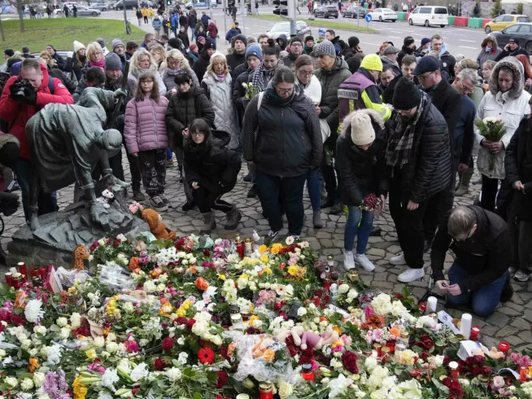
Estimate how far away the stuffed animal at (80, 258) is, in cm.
514.8
